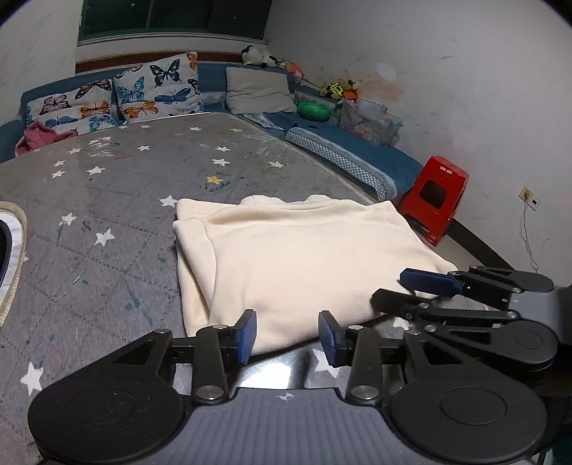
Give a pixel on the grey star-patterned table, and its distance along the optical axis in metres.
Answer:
[107,200], 0.258 metres

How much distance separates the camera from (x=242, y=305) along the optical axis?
165mm

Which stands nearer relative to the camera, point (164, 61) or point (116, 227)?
point (116, 227)

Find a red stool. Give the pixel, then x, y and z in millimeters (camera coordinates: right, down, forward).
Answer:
[433,200], at (950, -330, 1510)

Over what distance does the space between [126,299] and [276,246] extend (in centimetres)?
13.2

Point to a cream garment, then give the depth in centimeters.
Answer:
(304, 261), 21.4 centimeters

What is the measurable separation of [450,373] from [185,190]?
31.5cm

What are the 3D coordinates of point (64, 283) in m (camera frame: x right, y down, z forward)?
(-0.191, 0.027, 0.166)

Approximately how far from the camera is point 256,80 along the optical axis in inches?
72.22

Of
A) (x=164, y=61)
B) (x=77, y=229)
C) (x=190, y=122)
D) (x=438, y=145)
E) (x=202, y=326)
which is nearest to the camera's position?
(x=202, y=326)

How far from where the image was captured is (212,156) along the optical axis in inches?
15.22

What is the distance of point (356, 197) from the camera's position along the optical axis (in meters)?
0.38

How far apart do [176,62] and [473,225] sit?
95.42 inches

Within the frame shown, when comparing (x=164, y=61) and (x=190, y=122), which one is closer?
(x=190, y=122)

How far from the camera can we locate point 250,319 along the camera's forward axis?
0.401 ft

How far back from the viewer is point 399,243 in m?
0.26

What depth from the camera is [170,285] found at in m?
0.20

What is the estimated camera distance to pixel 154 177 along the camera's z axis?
31.0cm

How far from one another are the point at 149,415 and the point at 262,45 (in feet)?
10.96

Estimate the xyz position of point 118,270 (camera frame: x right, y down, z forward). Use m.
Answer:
(-0.145, 0.016, 0.194)
